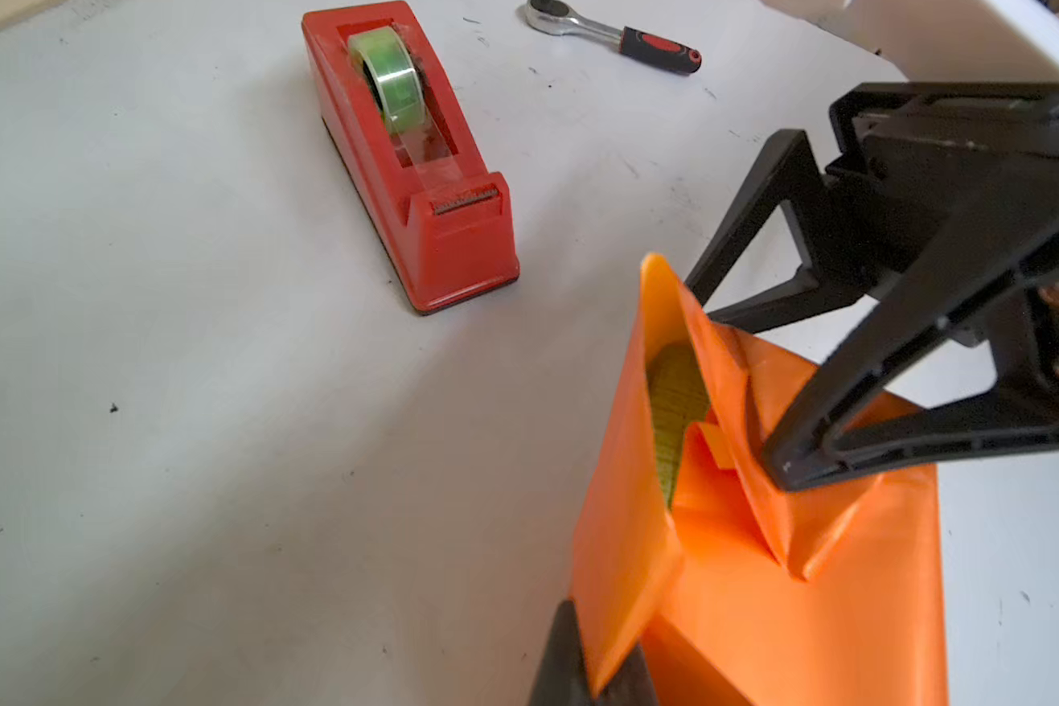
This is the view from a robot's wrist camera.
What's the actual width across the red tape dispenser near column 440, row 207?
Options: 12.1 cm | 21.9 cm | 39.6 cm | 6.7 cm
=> 6.7 cm
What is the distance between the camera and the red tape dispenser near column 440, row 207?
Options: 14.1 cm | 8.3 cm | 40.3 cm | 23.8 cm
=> 23.8 cm
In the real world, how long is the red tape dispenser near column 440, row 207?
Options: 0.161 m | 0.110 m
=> 0.161 m
